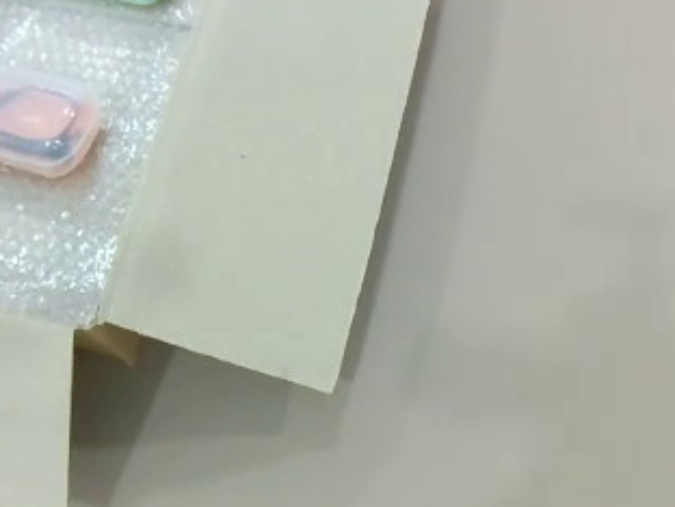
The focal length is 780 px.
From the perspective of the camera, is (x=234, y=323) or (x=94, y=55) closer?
(x=234, y=323)

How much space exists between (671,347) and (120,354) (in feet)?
1.089

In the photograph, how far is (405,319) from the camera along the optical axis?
45.3 cm

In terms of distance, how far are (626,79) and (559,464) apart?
10.46 inches

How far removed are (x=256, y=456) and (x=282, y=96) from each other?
20.0 centimetres

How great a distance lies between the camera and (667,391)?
44.5 cm

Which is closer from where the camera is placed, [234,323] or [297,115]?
[234,323]

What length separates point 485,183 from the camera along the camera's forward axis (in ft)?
1.577

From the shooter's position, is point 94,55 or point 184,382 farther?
point 94,55

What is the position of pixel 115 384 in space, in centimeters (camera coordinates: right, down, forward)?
(-12.9, 7.4, 43.7)

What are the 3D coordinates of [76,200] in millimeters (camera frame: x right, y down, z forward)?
(-157, -34, 457)

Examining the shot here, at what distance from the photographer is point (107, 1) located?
19.43 inches

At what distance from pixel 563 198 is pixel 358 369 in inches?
6.68

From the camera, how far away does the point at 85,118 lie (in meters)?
0.473

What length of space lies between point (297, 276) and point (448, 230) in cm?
11.5

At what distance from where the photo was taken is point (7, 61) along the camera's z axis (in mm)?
487

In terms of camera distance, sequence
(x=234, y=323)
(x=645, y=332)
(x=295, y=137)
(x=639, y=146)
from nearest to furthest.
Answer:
1. (x=234, y=323)
2. (x=295, y=137)
3. (x=645, y=332)
4. (x=639, y=146)

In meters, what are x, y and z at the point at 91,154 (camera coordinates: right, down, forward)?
(-0.151, -0.063, 0.467)

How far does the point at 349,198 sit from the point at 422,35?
0.154 m

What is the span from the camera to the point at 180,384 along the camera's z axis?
439mm

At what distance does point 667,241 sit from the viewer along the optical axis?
0.474m

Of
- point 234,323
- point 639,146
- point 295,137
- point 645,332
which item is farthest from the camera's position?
point 639,146

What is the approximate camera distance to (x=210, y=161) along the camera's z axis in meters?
0.393
